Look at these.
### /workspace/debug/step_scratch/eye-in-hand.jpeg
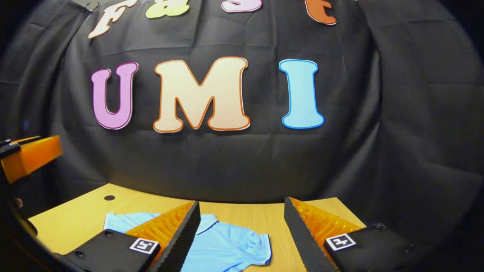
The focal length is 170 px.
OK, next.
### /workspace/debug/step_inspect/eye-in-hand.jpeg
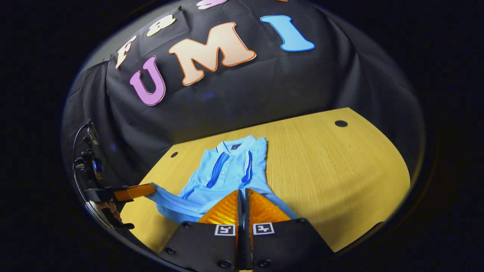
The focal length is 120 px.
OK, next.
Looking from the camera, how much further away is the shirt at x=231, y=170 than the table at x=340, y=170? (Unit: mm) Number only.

132

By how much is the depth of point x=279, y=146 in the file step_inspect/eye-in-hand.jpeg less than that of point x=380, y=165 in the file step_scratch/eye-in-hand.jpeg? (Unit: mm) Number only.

241

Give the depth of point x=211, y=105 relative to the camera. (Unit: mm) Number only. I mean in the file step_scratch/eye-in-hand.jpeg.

577

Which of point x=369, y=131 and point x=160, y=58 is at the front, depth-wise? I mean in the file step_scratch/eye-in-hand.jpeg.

point x=160, y=58

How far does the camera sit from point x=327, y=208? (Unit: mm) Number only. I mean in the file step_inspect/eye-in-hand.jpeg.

153

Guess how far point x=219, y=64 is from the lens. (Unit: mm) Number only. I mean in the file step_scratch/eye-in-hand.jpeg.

575

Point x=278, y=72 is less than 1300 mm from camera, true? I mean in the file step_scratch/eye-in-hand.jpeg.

Yes

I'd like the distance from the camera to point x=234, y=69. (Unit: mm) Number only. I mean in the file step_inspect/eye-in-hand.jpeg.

420

